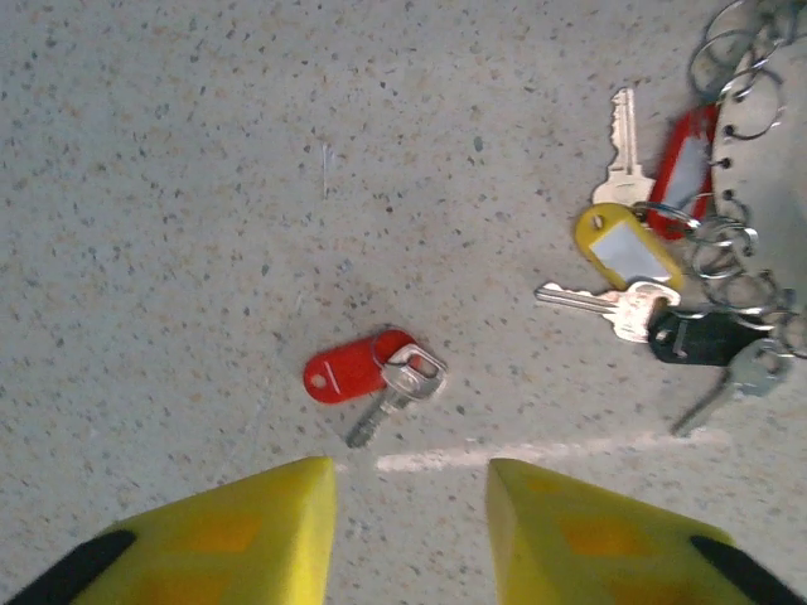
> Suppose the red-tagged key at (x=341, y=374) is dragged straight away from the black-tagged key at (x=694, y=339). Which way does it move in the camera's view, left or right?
Left
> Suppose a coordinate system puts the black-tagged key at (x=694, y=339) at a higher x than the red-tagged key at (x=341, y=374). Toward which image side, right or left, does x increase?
Right
